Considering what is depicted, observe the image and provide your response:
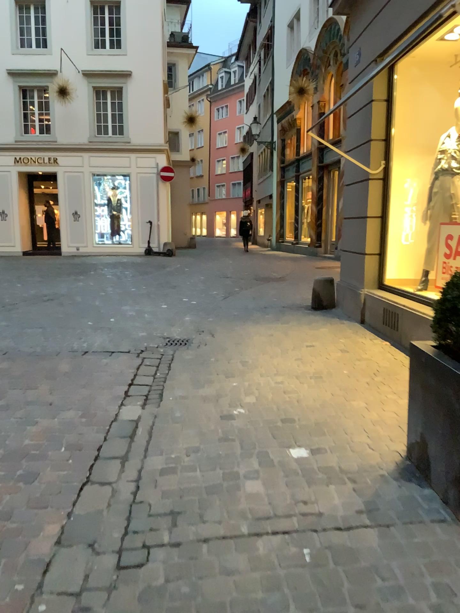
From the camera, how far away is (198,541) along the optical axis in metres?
1.96

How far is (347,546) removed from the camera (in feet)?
6.19

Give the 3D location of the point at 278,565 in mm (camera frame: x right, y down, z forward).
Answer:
(174, 942, 1809)

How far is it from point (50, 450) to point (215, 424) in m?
0.93

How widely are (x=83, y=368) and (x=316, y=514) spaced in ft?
8.45

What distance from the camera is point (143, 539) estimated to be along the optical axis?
1.99 metres

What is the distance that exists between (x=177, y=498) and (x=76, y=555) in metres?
0.50

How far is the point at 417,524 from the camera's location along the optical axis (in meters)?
2.01

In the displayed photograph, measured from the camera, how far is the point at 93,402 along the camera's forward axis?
3.41 m

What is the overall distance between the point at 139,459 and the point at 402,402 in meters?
1.73

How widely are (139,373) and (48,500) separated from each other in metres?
1.81

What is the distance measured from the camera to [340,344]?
15.5 ft

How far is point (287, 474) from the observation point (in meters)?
2.42

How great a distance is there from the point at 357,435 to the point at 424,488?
58 centimetres

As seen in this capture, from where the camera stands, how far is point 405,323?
478 centimetres

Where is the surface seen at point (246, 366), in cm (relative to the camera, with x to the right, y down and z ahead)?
(14, 54, 416)

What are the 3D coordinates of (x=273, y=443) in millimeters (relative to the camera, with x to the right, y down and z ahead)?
(239, 775, 2758)

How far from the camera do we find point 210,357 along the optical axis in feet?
14.6
